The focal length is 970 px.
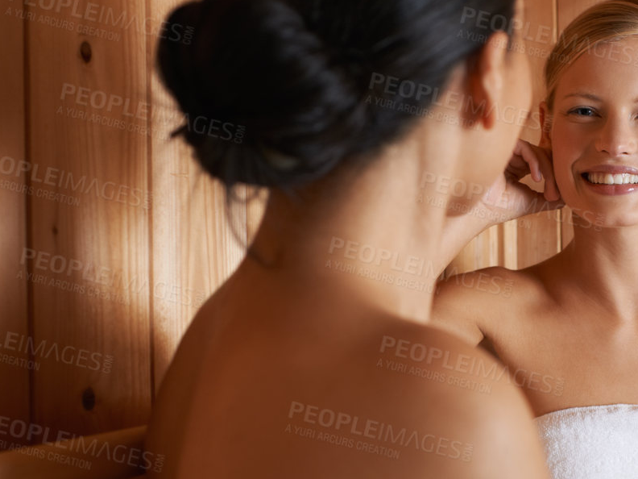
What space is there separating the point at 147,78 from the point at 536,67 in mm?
903

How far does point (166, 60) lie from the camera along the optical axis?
756 millimetres

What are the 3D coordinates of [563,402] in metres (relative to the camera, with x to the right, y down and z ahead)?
(0.33, 0.22, 1.27)

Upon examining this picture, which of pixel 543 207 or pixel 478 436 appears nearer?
pixel 478 436

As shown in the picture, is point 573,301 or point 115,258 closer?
point 115,258

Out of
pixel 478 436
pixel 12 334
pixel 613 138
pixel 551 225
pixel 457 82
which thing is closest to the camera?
pixel 478 436

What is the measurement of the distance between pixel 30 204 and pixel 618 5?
33.1 inches

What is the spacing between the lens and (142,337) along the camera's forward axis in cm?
105

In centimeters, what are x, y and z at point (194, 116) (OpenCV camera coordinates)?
(-9, -9, 74)

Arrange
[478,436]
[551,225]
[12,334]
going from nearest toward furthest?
1. [478,436]
2. [12,334]
3. [551,225]

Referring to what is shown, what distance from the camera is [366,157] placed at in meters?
0.75

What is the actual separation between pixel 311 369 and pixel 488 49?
29cm

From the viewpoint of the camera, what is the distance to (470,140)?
0.80 meters

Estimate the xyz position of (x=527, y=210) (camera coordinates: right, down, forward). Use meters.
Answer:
(0.30, -0.04, 1.38)

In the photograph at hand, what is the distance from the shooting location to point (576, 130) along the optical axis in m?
1.32

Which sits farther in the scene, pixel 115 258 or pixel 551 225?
pixel 551 225

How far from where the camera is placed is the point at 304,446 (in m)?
0.66

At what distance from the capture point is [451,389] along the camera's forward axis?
62cm

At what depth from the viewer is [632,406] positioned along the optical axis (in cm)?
122

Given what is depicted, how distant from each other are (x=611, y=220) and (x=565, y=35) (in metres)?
0.28

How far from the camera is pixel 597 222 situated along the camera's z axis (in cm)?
133

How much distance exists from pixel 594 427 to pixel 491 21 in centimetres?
63

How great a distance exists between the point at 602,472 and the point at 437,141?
0.60 m
